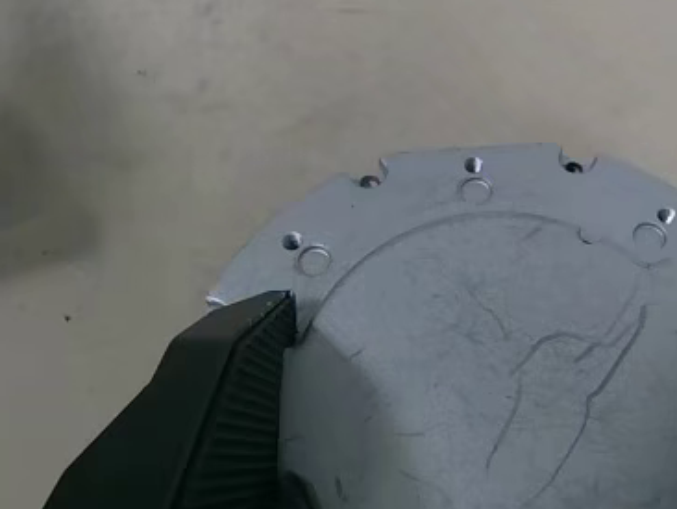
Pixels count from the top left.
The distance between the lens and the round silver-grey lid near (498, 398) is 88 millimeters.
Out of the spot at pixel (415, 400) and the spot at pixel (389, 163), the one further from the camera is the spot at pixel (389, 163).
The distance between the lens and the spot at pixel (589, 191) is 105 millimeters.
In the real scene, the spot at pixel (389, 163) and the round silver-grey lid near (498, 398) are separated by 42 millimeters, point to point.
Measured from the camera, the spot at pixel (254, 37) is 182 millimeters away.
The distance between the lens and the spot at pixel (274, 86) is 173 millimeters.
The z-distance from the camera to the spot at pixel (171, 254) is 153 millimeters.
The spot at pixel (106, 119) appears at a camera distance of 174 millimeters.
